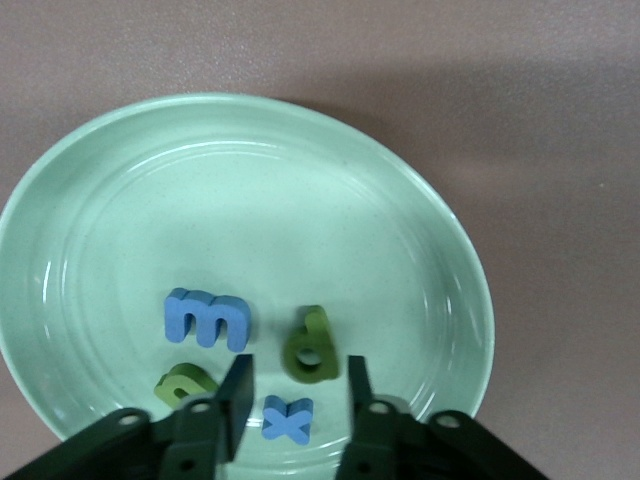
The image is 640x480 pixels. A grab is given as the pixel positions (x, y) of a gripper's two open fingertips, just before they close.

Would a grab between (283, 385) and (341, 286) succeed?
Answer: Yes

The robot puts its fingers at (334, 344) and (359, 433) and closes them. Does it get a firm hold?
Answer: No

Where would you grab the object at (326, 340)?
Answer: [[260, 352], [359, 327]]

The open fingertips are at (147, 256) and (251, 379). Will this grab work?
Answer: Yes

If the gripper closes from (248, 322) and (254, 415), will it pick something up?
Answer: No

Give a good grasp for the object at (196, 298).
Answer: [[208, 359], [213, 272]]

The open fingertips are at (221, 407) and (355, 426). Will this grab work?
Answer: Yes

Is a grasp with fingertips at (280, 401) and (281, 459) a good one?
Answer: No

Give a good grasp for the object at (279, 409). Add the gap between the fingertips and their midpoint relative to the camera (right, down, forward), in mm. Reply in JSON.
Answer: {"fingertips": [[242, 409], [334, 424]], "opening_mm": 46, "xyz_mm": [-17, 86, 191]}

